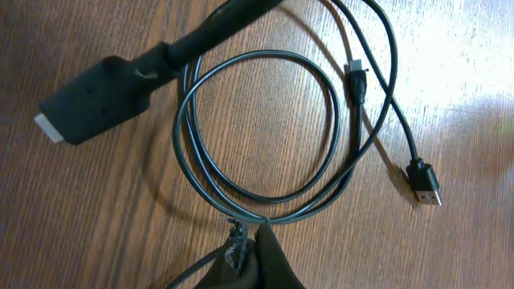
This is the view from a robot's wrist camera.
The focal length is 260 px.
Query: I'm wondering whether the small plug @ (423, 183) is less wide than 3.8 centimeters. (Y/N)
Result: Y
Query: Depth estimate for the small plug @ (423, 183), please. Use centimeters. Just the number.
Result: 16.7
